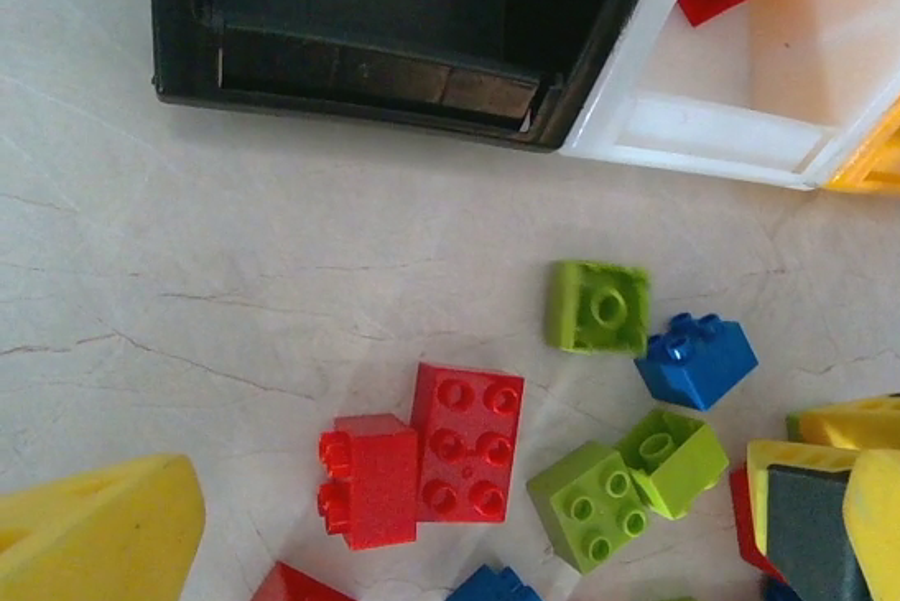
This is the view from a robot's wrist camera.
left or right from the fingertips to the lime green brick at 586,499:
Right.
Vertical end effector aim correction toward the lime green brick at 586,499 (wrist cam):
Down.
